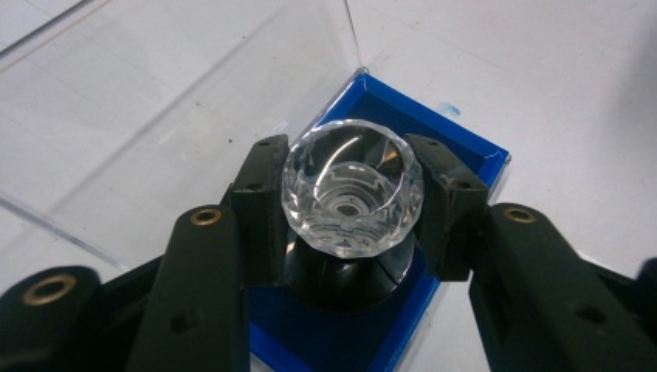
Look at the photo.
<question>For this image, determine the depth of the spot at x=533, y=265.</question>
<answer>Approximately 6.1 cm.</answer>
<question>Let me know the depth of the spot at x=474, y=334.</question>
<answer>Approximately 13.9 cm.</answer>
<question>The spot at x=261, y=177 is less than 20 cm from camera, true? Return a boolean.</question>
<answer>True</answer>
